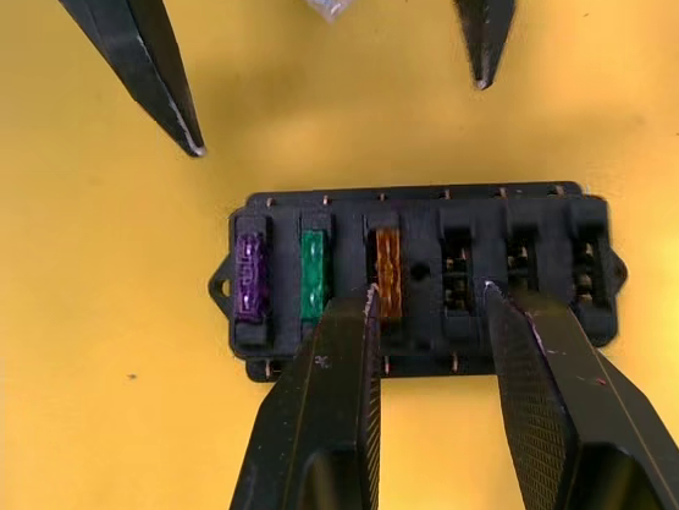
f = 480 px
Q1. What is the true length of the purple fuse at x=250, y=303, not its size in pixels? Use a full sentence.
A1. The overall length of the purple fuse at x=250, y=303 works out to 0.8 inches.

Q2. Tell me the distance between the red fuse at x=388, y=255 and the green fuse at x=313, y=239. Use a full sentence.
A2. Between the red fuse at x=388, y=255 and the green fuse at x=313, y=239, the distance is 0.7 inches.

